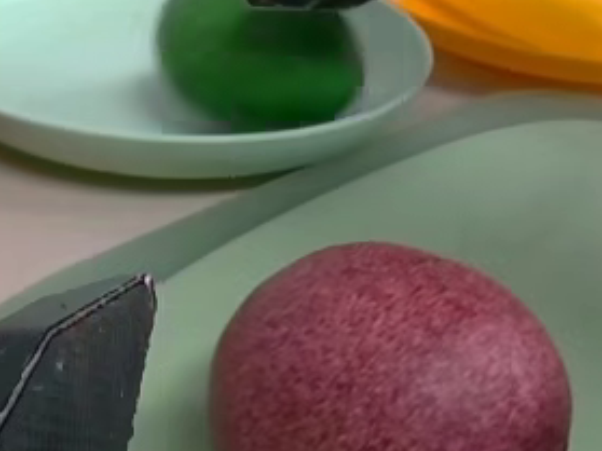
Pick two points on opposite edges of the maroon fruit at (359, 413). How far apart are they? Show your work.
True span ≈ 5.7 cm
Endpoints: (211, 395), (566, 440)
Span in the image = sqrt((566 - 211)^2 + (440 - 395)^2) = 358 px
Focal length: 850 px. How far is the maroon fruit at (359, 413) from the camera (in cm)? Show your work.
Depth = focal length * true span / span in the image = 850 * 5.7 / 358 = 13.5 cm
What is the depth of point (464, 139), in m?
0.310
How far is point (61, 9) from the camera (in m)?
0.346
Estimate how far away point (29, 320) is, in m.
0.079
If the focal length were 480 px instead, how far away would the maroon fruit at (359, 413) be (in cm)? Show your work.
Depth = focal length * true span / span in the image = 480 * 5.7 / 358 = 7.6 cm
